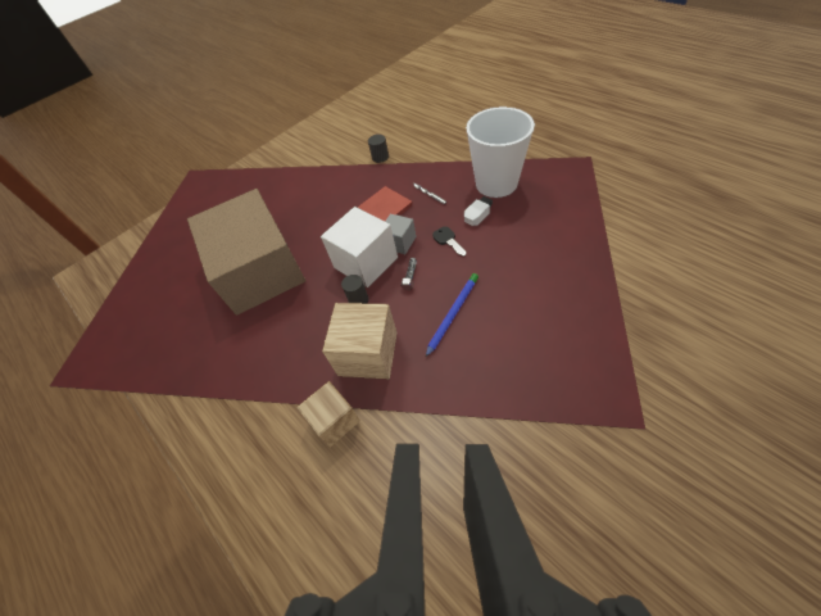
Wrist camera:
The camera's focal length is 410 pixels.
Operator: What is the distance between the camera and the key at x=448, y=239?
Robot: Approximately 475 millimeters.
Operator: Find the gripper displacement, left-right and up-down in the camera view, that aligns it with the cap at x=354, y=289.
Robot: I'd say 67 millimeters to the left and 20 millimeters up.
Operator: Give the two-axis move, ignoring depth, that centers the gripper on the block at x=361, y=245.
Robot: Adjust 61 millimeters to the left and 63 millimeters up.
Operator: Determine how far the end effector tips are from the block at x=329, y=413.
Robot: Estimated at 225 millimeters.
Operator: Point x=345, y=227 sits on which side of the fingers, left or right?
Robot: Easy: left.
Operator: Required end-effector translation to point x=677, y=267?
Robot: 263 millimeters to the right, 41 millimeters up and 302 millimeters forward in the gripper frame.
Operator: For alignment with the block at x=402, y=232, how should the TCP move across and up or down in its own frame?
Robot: It needs 20 millimeters to the left and 76 millimeters up.
